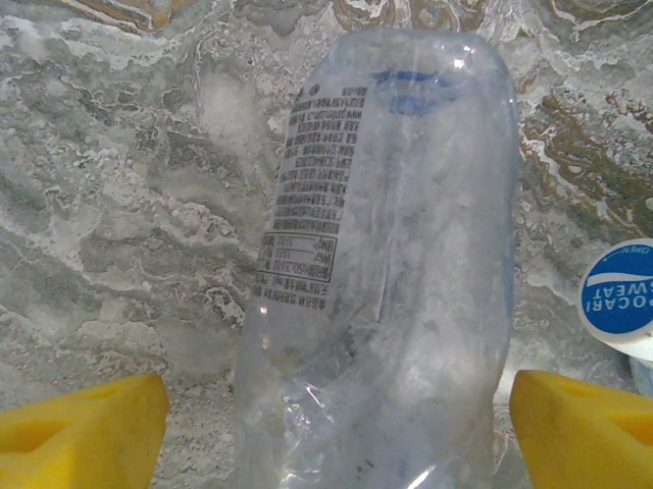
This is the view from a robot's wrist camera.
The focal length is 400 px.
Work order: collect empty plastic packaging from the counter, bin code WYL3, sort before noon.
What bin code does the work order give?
WYL3
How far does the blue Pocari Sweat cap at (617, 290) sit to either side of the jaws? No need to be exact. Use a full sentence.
The left-right offset of the blue Pocari Sweat cap at (617, 290) with respect to the end effector is 7 centimeters right.
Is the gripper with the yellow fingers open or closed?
open
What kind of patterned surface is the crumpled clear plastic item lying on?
a grey marbled surface
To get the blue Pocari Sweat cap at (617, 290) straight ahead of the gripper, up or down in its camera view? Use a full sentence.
In the camera picture, the jaws need to travel toward the blue Pocari Sweat cap at (617, 290) by going up.
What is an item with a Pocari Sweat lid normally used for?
holding a drink
